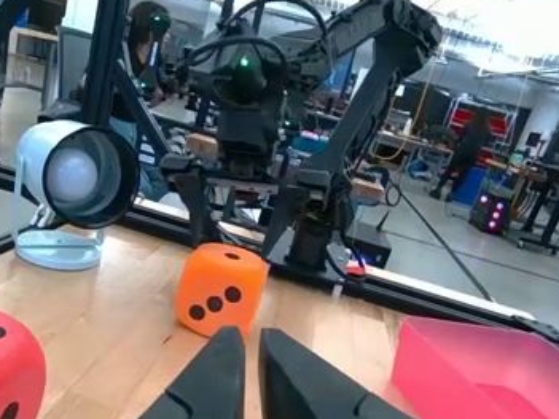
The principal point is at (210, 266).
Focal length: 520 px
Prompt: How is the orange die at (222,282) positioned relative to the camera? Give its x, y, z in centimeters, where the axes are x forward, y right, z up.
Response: (51.6, 1.5, -1.8)

